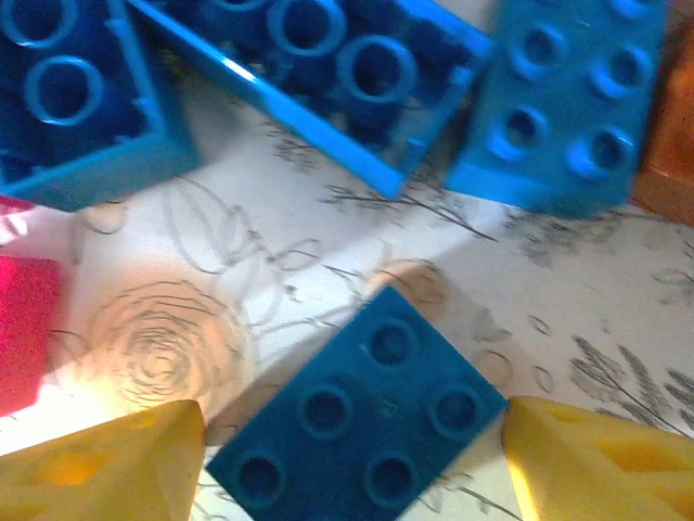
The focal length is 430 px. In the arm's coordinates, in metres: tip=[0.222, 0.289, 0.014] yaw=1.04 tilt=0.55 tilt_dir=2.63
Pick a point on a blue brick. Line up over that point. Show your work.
Blue brick: pixel (384, 407)
Going straight down, the gripper lands at: (355, 421)
Gap right in the picture: about 0.005 m
Gap up in the picture: about 0.007 m
Picture right, in the arm's axes = (cos(yaw), sin(yaw)) = (cos(1.04), sin(1.04)) = (0.506, 0.862)
Picture up, in the arm's axes = (-sin(yaw), cos(yaw)) = (-0.862, 0.506)
Move = gap right * picture right + gap up * picture up = 0.005 * (0.506, 0.862) + 0.007 * (-0.862, 0.506) = (-0.004, 0.008) m
Target = tip + move = (0.222, 0.289) + (-0.004, 0.008) = (0.218, 0.297) m
Distance to move = sqrt((-0.004)^2 + 0.008^2) = 0.009 m
Lined up already (within 0.02 m)? 0.009 < 0.02, so yes
